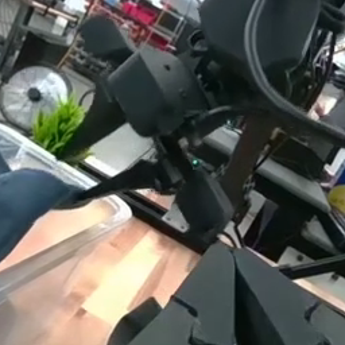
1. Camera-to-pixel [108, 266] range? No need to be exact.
536 mm.
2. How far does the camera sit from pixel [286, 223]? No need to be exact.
1007 mm.
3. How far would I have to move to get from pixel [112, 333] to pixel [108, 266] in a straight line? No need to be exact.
120 mm.
